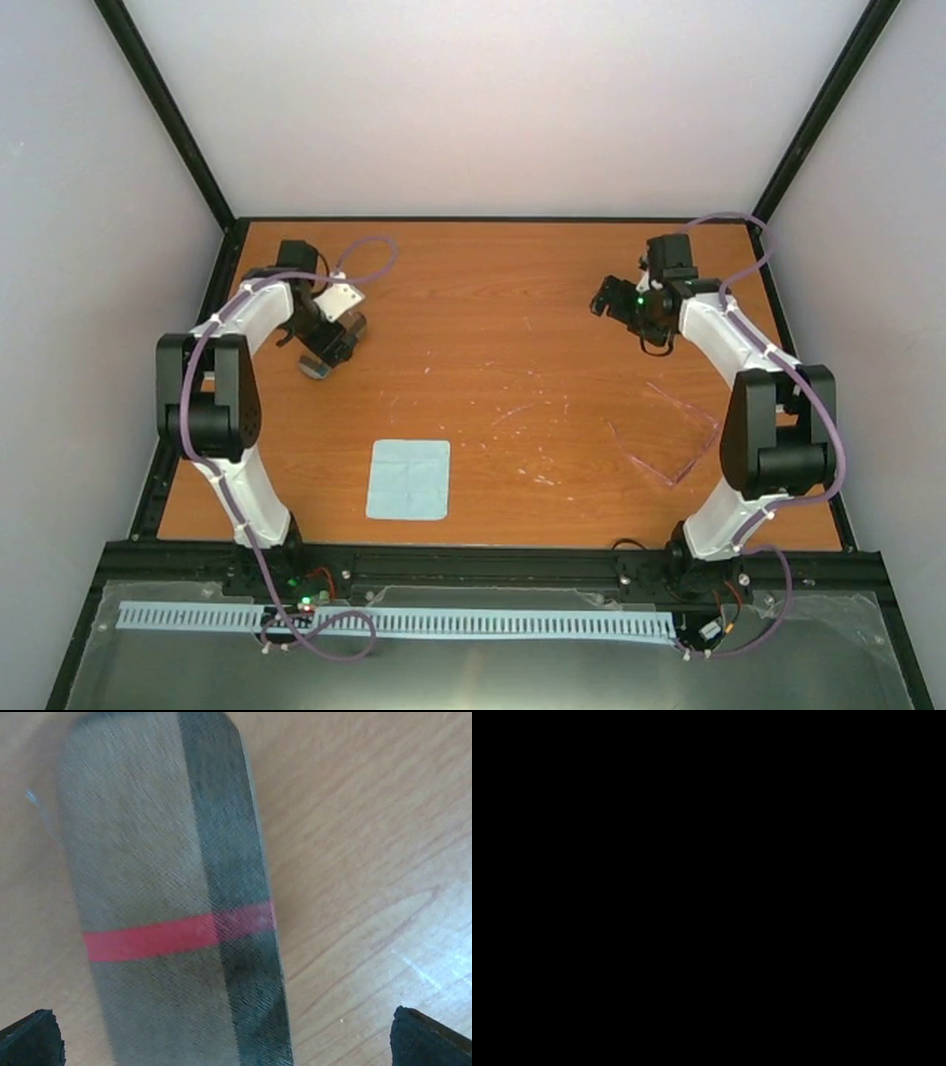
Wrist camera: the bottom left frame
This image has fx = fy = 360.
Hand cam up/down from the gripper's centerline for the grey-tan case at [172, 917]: up
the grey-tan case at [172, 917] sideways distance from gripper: left by 18 millimetres
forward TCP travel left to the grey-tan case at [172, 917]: 38 millimetres
